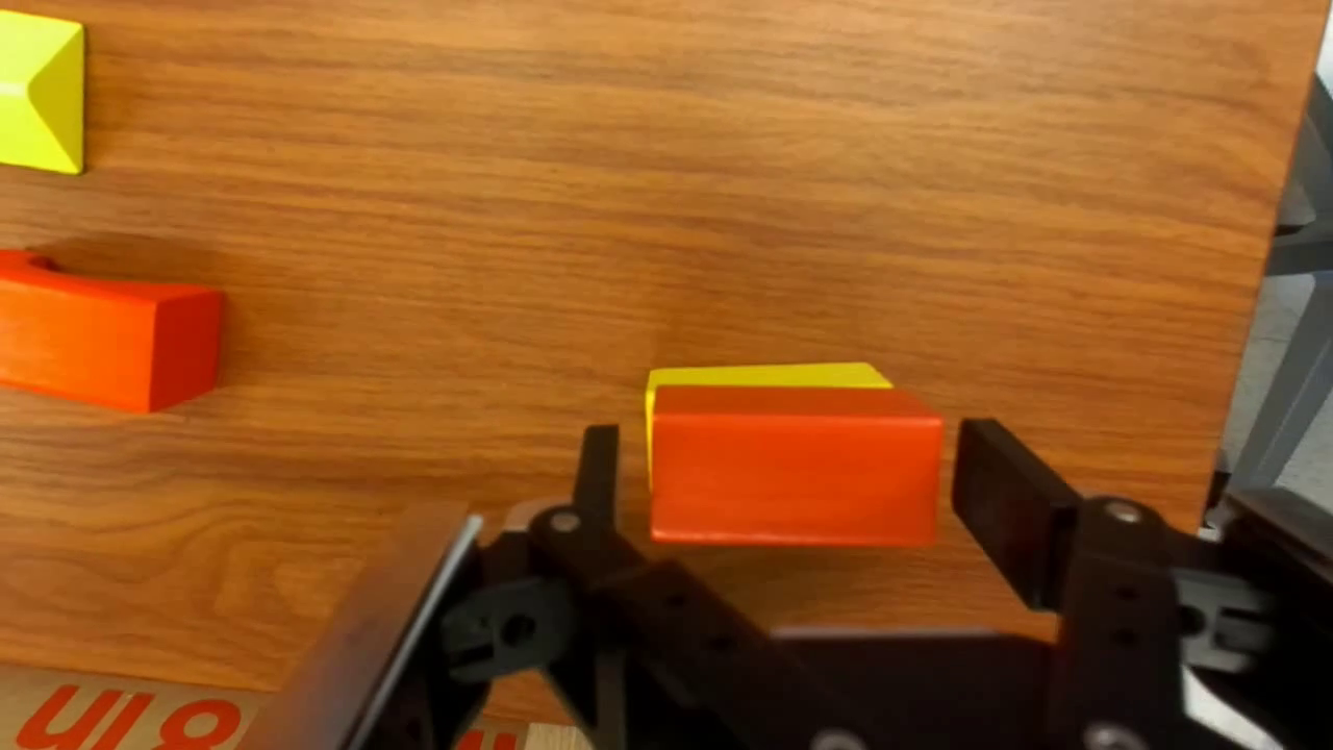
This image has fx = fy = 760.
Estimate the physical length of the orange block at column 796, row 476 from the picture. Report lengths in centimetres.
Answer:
5 cm
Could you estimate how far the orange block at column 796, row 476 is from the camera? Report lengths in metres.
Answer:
0.15 m
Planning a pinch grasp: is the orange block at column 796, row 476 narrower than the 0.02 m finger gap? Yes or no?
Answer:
no
